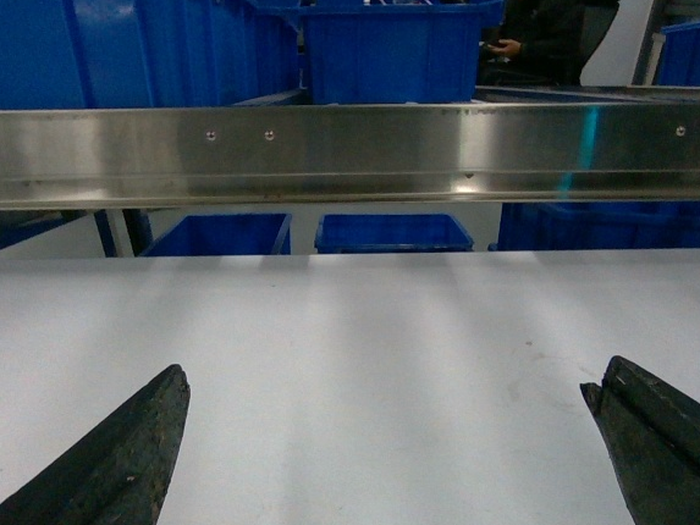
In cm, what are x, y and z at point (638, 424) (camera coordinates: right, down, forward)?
(5.3, 3.0, 9.0)

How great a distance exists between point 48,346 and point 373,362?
0.296 m

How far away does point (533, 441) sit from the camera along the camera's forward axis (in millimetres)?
348

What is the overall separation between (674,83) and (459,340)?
3.909 feet

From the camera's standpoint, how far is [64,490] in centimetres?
6.7

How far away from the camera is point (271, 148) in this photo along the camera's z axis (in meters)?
0.494

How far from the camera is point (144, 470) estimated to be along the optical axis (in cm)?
8.1

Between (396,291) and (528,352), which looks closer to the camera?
(528,352)

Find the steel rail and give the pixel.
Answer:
[342, 150]

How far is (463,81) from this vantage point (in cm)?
94.5

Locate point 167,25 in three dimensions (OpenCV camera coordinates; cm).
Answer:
(-17.1, -22.3, 47.0)

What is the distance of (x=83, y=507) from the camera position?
0.067 m

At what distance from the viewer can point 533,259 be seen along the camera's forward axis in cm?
58.0

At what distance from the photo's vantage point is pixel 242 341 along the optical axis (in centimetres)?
45.2

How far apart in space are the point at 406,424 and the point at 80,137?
15.92 inches

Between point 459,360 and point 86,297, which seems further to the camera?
point 86,297

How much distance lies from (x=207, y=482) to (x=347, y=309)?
220 mm

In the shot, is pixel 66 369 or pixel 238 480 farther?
pixel 66 369
